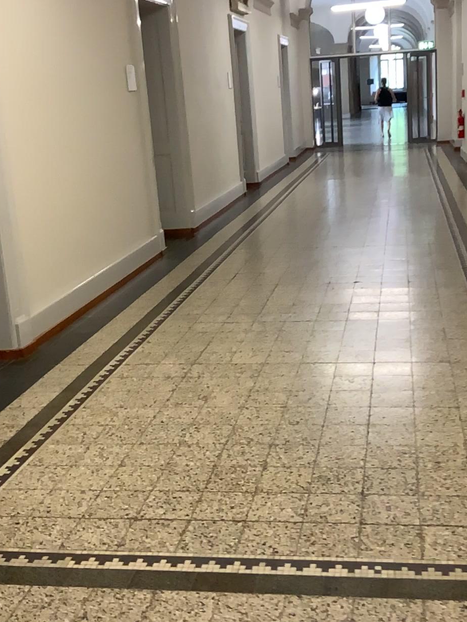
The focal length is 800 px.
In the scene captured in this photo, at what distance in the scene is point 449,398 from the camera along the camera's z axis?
3.76 meters

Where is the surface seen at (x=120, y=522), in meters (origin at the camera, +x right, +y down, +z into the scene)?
(-0.40, 0.74, 2.93)

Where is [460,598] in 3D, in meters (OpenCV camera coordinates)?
(0.66, 0.83, 2.35)

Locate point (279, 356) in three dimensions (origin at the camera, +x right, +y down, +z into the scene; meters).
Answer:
(0.26, 0.25, 4.51)

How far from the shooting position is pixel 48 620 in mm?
2428

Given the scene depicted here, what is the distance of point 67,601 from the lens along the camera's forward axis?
8.22 ft

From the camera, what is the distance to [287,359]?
4446mm

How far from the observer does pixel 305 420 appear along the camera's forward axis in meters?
3.65

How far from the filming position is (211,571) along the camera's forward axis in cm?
259

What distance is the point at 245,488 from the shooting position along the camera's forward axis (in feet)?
10.1

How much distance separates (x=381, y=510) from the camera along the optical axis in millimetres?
2850

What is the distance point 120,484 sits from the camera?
3.20 meters
